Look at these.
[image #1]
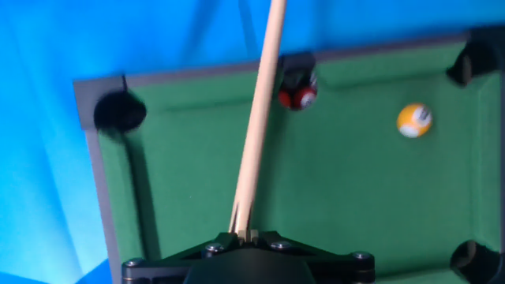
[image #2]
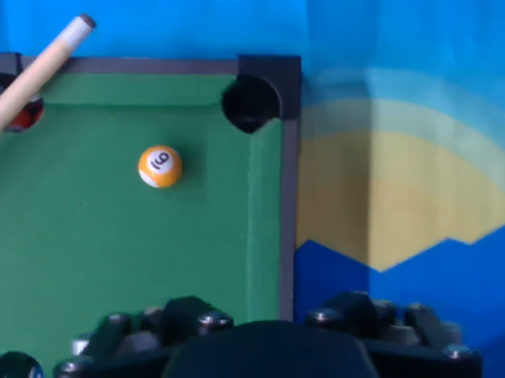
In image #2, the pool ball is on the left.
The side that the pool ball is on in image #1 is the right.
